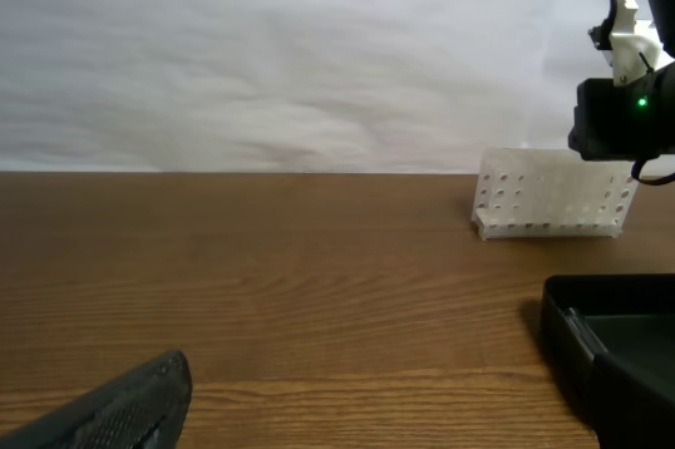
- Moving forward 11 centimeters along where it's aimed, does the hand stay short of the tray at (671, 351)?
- yes
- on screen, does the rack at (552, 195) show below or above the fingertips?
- In the image, the rack at (552, 195) is above the fingertips.
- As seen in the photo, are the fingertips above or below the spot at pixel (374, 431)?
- In the photo, the fingertips are above the spot at pixel (374, 431).
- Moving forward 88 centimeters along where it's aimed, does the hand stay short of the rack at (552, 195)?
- no
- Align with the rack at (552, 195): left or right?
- The answer is right.
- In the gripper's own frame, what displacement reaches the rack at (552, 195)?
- The TCP reaches the rack at (552, 195) after a tool-frame translation of 18.1 centimeters to the right, 10.0 centimeters down and 37.0 centimeters forward.
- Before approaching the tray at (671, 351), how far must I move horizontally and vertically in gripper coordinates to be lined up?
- To center the tray at (671, 351) on the tool axis, the gripper moves 23.3 centimeters to the right and 16.8 centimeters down.
